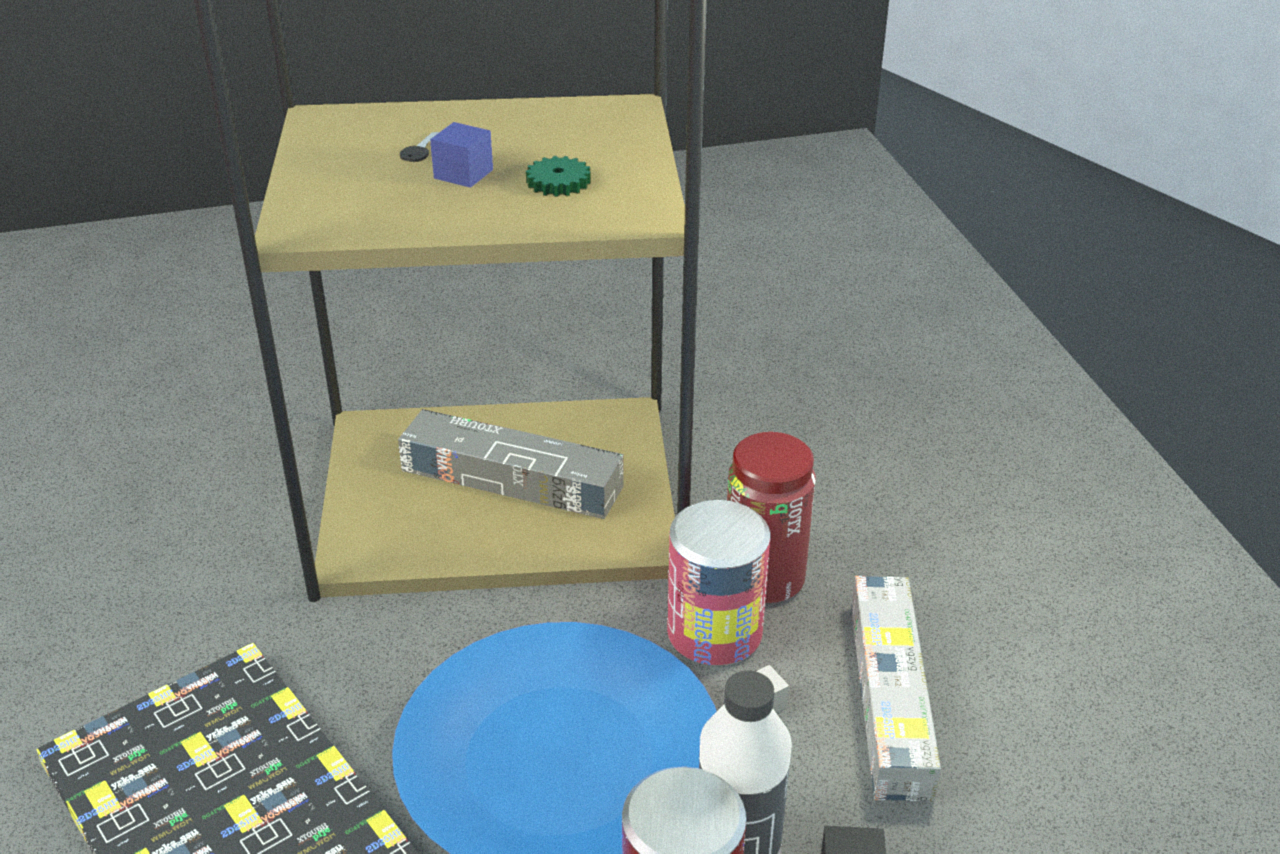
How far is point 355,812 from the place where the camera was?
3.167 ft

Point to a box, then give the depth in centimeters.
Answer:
[512, 463], 120.8 centimeters

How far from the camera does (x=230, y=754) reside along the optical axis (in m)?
1.004

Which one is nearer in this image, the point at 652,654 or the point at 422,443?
the point at 652,654

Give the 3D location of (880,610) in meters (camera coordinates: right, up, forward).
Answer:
(0.183, -0.140, 1.092)

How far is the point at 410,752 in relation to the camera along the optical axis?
1.003 m

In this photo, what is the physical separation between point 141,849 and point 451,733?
0.219 meters

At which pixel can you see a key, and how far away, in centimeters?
(417, 150), 107.4 centimeters

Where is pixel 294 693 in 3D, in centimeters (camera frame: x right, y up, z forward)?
(-25.8, -19.9, 107.2)

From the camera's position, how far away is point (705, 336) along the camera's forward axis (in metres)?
1.454

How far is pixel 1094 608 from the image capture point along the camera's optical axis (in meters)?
1.146

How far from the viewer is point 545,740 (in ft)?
3.385

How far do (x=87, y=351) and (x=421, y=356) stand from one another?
0.334 meters

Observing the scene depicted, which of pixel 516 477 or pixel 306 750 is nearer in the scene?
pixel 306 750

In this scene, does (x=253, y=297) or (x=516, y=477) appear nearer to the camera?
(x=253, y=297)

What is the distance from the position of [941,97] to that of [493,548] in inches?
113.88

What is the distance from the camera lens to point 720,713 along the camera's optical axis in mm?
883

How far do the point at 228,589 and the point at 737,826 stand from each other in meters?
0.512

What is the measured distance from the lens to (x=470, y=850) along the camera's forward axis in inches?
36.93
